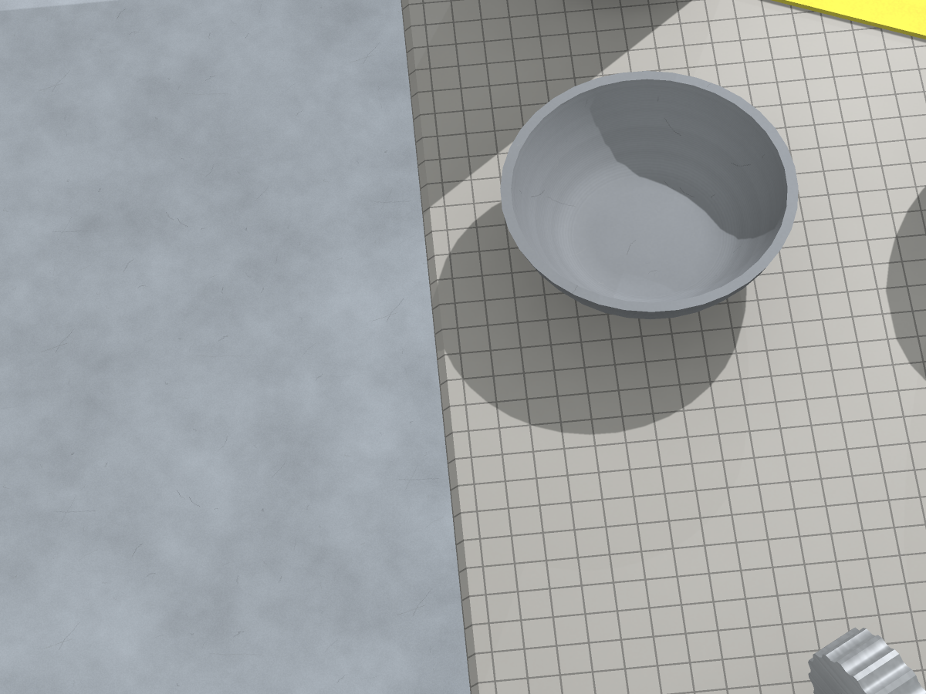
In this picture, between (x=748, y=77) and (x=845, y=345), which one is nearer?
(x=845, y=345)

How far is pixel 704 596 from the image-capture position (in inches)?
29.15

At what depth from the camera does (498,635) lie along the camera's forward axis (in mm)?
736

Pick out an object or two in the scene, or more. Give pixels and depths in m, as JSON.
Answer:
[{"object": "bowl", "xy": [649, 193], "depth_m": 0.807}]

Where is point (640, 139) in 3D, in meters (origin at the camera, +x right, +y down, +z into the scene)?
(0.051, -0.060, 0.809)

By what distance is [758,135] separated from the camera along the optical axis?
792 millimetres

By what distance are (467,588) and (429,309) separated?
1.034 m

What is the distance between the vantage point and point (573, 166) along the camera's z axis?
805 mm

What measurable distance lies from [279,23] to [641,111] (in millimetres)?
1123

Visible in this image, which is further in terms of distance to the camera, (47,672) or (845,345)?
(47,672)

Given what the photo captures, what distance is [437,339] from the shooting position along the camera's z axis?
789mm

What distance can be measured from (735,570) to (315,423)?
3.282 ft

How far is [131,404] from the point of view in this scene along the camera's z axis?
5.719 ft

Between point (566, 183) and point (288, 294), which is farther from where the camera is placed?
point (288, 294)

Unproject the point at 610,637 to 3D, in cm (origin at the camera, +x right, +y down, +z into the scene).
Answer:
(3.9, 7.6, 73.5)

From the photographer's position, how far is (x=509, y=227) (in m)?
0.774

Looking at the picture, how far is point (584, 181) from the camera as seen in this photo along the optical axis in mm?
807

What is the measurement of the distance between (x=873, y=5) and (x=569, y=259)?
0.434 feet
